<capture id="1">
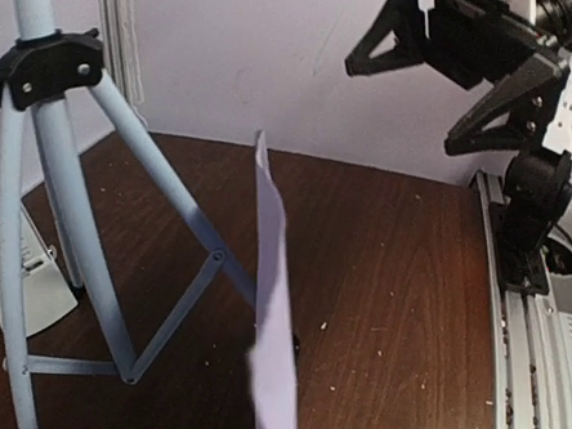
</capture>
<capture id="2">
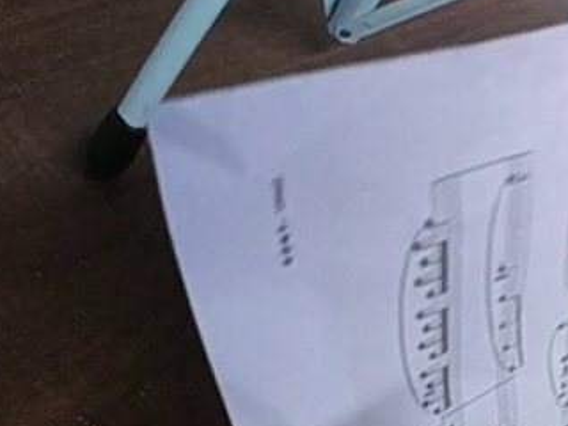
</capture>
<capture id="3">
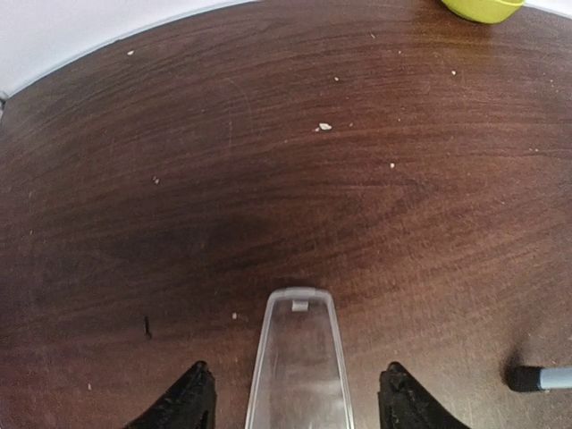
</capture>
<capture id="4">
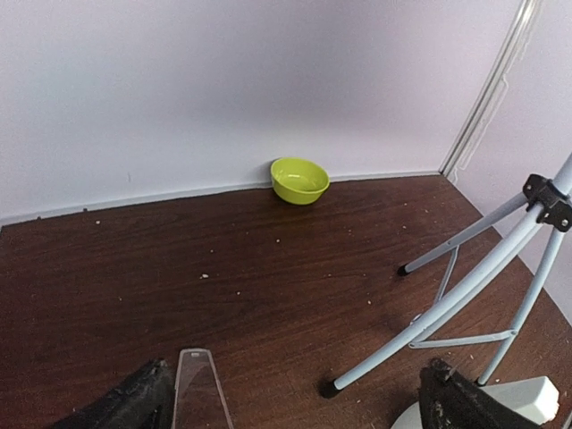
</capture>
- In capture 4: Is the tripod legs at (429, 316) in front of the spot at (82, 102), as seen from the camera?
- yep
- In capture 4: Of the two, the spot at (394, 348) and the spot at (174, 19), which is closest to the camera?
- the spot at (394, 348)
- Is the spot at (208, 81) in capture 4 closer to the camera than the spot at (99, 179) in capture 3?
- nope
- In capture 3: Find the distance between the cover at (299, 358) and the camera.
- approx. 17.0 cm
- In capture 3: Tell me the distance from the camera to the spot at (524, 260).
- approx. 17.9 cm
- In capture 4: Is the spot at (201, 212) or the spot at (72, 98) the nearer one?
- the spot at (72, 98)
